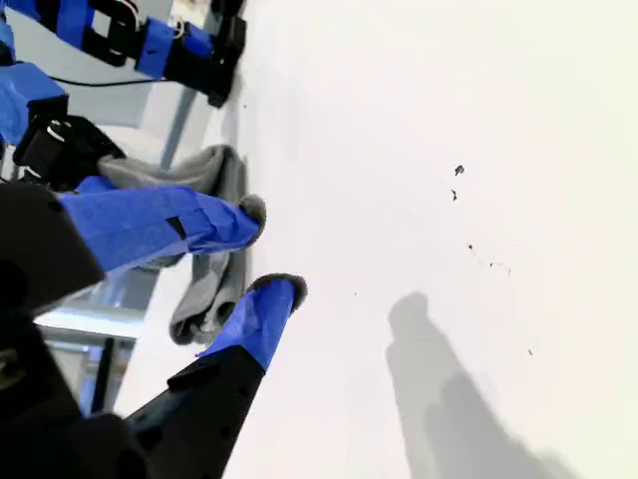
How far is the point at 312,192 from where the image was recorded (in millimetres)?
254

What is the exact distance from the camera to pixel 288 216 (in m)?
0.281

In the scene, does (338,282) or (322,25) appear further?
(322,25)

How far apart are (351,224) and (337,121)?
0.070 metres

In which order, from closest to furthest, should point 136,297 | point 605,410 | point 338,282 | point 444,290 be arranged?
point 605,410 → point 444,290 → point 338,282 → point 136,297

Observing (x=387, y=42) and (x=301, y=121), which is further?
(x=301, y=121)

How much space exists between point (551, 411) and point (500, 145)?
2.93 inches

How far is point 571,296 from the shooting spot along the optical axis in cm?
10.5

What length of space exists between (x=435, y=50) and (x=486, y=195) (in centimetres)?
7.0

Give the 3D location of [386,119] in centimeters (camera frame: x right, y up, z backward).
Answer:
(2.8, 5.2, -19.7)

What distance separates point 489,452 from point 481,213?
0.065m

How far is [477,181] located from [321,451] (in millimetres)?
121

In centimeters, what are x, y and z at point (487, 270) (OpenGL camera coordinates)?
(4.7, -0.9, -12.8)

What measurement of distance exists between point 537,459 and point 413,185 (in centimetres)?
9.8

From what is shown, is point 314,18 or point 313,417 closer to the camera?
point 313,417

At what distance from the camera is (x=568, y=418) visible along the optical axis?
0.098 m

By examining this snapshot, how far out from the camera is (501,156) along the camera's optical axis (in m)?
0.133

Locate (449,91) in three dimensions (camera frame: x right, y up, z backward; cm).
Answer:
(4.5, 5.3, -16.2)

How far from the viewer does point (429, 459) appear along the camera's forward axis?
0.130m

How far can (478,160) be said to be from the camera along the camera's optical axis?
0.141 metres

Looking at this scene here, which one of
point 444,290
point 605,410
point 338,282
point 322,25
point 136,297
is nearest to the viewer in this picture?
point 605,410

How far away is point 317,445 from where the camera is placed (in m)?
0.184

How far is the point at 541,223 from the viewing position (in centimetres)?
11.6
